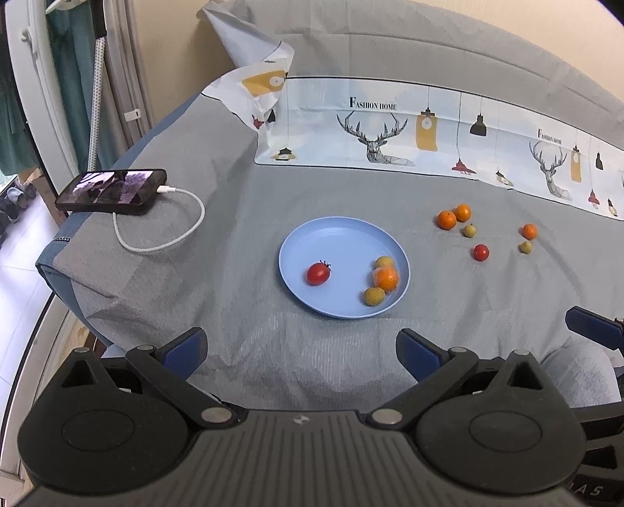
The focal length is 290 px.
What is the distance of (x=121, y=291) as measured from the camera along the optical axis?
0.23 m

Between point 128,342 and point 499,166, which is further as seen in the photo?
point 499,166

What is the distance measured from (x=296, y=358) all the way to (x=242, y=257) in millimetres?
186

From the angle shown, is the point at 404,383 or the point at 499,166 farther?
the point at 499,166

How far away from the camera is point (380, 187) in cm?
59.6

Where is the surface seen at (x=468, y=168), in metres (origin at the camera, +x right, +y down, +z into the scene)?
(0.449, -0.253, 0.674)

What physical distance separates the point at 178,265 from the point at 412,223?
41.5 cm

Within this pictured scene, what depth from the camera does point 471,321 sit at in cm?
37.2

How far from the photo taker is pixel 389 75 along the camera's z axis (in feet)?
2.01

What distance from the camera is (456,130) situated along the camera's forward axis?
66.7cm

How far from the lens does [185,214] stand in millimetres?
329

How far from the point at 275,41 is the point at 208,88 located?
22.1cm

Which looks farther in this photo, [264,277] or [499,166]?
[499,166]

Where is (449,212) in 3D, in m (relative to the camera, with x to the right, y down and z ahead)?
(0.279, -0.093, 0.506)

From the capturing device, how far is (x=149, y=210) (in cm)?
29.6

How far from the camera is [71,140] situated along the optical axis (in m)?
0.66

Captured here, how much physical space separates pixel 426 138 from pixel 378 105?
162 millimetres
